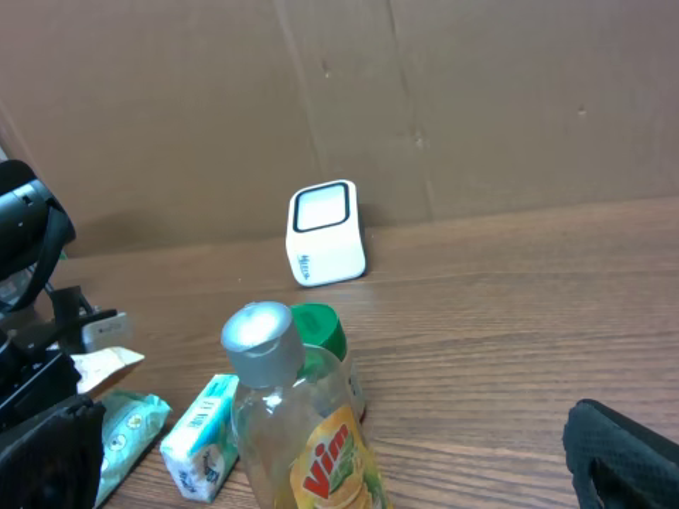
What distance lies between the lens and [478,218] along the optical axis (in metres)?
0.602

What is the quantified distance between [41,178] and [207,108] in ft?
1.514

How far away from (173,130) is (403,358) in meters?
0.546

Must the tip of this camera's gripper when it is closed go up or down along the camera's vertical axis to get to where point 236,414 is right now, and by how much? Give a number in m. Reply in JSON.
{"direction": "down", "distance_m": 0.036}

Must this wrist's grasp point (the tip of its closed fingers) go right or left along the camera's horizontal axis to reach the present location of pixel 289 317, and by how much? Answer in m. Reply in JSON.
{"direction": "left", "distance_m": 0.022}

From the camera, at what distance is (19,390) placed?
28.2 cm

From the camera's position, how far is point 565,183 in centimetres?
54.7

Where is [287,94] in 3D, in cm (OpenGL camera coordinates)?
(-7.0, 21.9, -62.6)

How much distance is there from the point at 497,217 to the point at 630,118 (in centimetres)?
18.1

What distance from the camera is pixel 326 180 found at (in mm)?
669

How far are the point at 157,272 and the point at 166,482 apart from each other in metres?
0.460

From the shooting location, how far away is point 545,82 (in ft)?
1.650

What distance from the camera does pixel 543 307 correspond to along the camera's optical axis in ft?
1.324

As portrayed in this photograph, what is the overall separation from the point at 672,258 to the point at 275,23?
52.0 cm

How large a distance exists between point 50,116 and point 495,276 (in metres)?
0.811

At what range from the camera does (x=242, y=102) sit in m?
0.658

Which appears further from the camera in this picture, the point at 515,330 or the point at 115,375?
the point at 115,375

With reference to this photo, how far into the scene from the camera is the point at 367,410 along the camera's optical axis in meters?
0.352

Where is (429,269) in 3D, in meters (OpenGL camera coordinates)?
(0.102, -0.017, -0.518)

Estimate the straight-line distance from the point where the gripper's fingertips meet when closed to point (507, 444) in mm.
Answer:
239

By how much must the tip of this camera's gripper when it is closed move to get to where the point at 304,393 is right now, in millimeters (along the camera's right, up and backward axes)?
(-16, -24, -99)

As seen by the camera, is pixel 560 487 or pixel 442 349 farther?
pixel 442 349

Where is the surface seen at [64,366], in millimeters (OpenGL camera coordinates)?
(-184, -75, -307)

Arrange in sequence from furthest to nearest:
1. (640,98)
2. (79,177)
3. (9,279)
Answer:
(79,177) → (640,98) → (9,279)

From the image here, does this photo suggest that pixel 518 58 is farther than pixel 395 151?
No

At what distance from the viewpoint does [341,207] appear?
0.556 meters

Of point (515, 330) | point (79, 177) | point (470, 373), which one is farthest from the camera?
point (79, 177)
